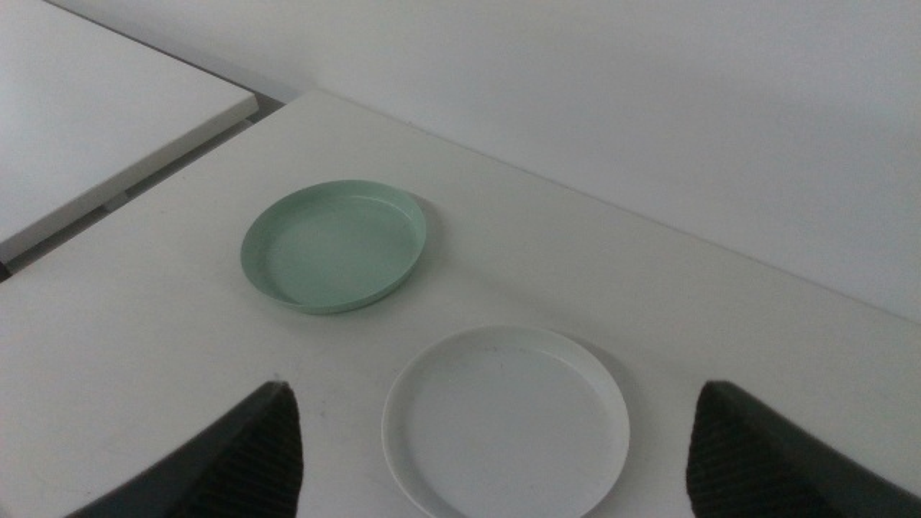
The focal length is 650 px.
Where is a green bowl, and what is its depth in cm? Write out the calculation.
Position in the image: (334, 245)
Edges: (244, 270), (427, 224)
Span in pixels = √((427 − 244)² + (270 − 224)²) = 189 px
Physical span ≈ 18.3 cm
Distance from the camera = focal length × physical span ÷ span in pixels = 650 × 18.3 ÷ 189 = 62.9 cm
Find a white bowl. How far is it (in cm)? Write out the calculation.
Position in the image: (507, 425)
Edges: (383, 422), (629, 422)
Span in pixels = 629 − 383 = 246 px
Physical span ≈ 18.9 cm
Distance from the camera = focal length × physical span ÷ span in pixels = 650 × 18.9 ÷ 246 = 49.9 cm
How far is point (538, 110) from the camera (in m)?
0.682
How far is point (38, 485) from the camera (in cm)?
49.9
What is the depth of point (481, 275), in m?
0.633
